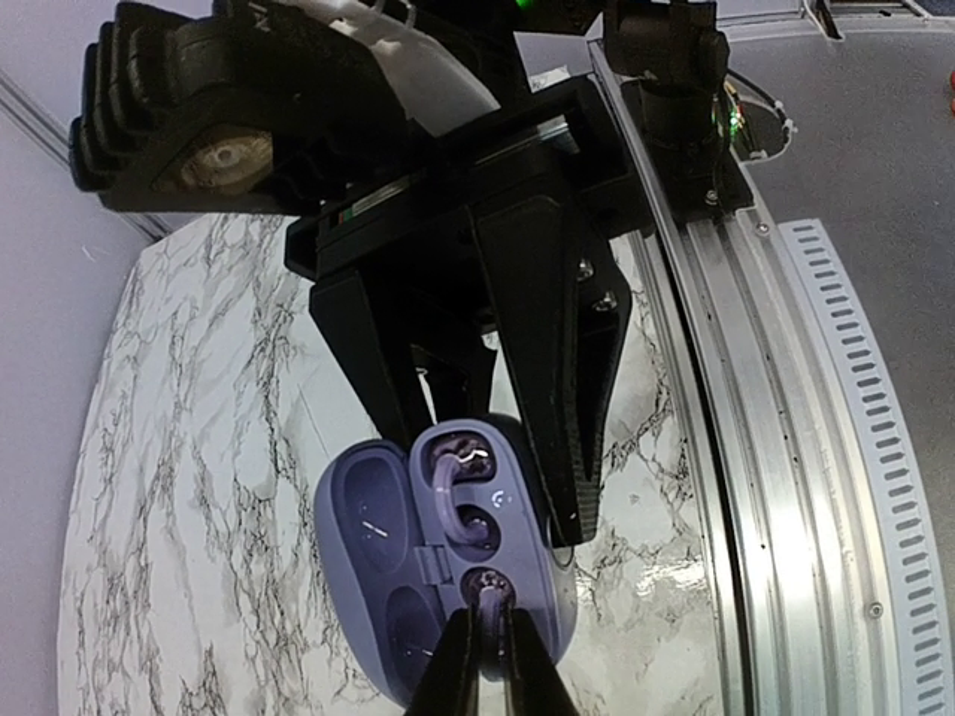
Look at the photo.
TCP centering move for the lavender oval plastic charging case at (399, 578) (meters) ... 0.020 left, then 0.002 up
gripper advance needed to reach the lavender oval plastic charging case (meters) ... 0.012
